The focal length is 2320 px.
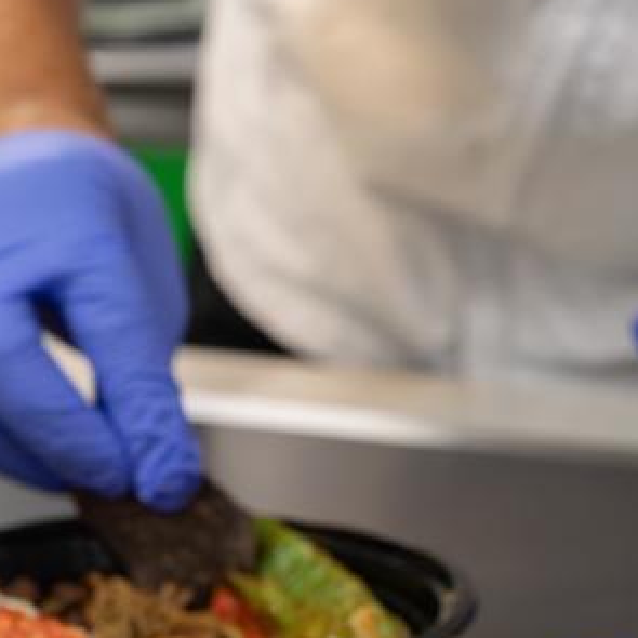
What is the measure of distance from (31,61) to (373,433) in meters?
0.35

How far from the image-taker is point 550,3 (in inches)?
66.0

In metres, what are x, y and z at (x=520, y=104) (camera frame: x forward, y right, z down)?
(1.70, 0.15, -0.16)

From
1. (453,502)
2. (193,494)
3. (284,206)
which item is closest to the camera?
(193,494)

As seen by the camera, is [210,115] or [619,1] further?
[210,115]

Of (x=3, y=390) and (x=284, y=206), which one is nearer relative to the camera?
(x=3, y=390)

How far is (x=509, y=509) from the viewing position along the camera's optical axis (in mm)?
1445

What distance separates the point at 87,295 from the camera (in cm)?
124

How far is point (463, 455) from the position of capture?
1561 mm

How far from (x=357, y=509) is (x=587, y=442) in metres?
0.23

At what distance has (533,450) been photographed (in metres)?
1.57

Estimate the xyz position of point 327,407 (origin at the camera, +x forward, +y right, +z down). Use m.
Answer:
(1.69, 0.01, 0.06)

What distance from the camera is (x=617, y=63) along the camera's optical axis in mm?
1665

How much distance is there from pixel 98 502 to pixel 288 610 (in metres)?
0.12

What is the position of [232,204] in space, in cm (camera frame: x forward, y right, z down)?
(196, -7, -10)

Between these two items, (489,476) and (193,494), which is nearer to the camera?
(193,494)

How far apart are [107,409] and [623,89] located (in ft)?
2.00

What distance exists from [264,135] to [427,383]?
0.92ft

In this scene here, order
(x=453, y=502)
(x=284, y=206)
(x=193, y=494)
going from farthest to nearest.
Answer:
(x=284, y=206)
(x=453, y=502)
(x=193, y=494)

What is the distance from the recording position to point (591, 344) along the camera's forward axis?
5.91 ft

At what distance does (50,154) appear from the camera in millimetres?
1303

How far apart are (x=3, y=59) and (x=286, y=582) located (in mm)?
514

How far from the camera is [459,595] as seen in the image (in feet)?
3.34
